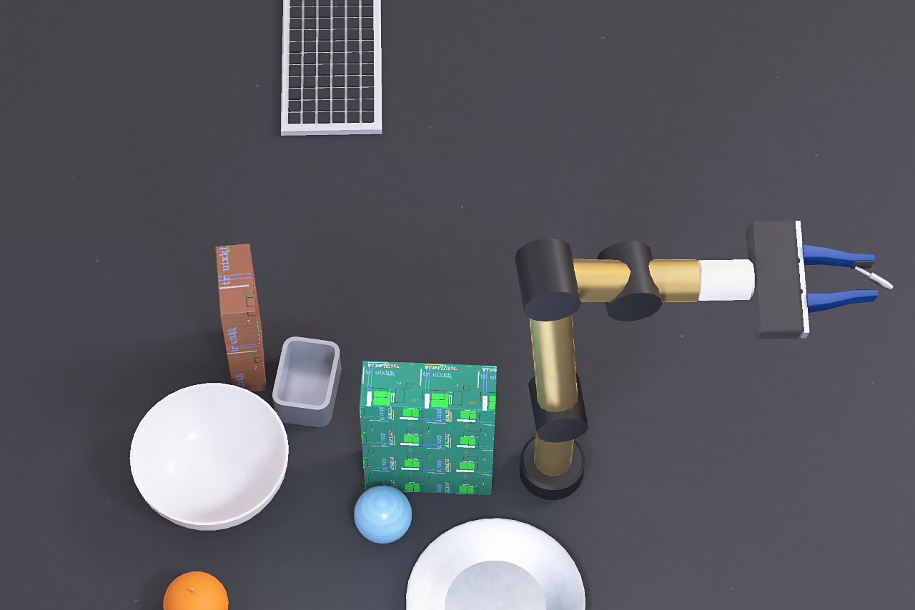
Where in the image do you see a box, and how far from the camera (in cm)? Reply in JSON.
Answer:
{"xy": [241, 316], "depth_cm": 246.1}

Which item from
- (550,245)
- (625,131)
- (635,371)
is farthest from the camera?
(625,131)

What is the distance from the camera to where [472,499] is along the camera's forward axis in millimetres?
2548

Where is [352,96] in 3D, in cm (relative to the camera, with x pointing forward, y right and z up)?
(281.8, -13.6, 27.0)

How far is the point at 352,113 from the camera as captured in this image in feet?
9.199

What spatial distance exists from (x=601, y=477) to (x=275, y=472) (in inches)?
15.09

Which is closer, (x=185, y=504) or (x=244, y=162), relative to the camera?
(x=185, y=504)

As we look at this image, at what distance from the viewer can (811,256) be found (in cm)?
225.6

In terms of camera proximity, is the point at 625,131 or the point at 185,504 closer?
the point at 185,504

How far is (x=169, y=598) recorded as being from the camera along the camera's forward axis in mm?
2421

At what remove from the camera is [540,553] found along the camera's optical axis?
249.8cm

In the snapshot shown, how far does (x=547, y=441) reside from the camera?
2.424 meters

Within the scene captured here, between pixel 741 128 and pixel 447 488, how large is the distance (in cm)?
64.6

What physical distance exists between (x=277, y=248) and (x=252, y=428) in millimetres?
268

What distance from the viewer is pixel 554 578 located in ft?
8.157

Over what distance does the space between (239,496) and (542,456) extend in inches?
14.16

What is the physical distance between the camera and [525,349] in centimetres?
265.0

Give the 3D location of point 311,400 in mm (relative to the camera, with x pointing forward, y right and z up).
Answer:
(2609, -175, -115)
